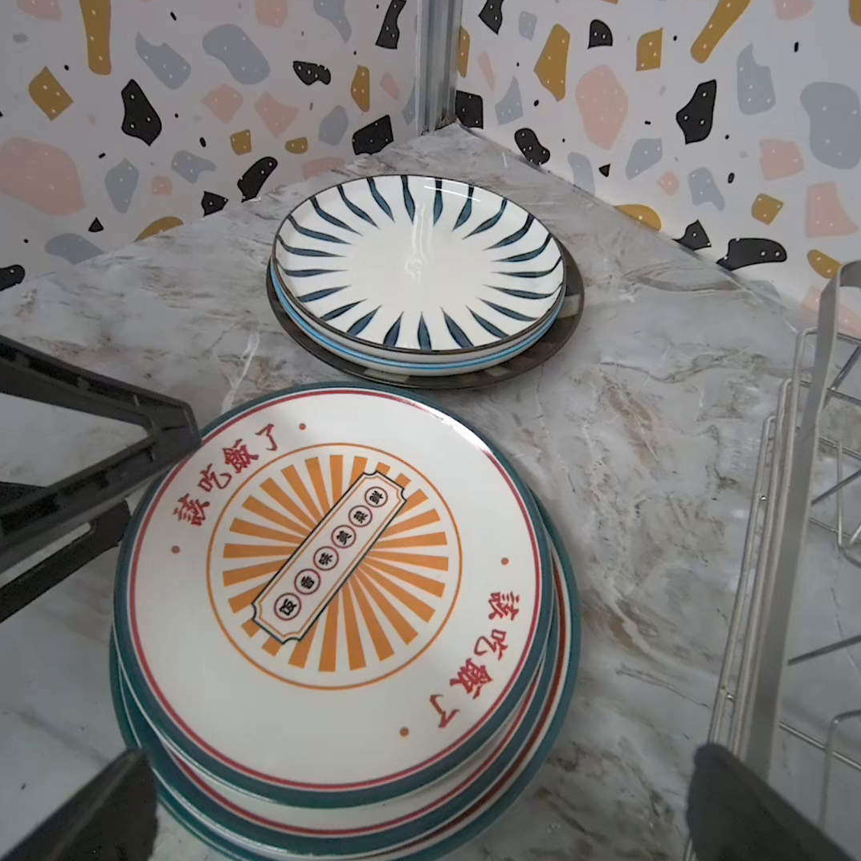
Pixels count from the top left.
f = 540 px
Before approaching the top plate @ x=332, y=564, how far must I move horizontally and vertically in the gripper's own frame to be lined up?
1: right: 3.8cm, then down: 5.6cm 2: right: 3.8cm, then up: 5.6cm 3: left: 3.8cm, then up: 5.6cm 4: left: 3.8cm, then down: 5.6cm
4: left: 3.8cm, then down: 5.6cm
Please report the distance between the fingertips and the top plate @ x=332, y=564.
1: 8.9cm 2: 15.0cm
2: 15.0cm
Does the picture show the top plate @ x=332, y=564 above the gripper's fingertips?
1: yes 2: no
1: yes
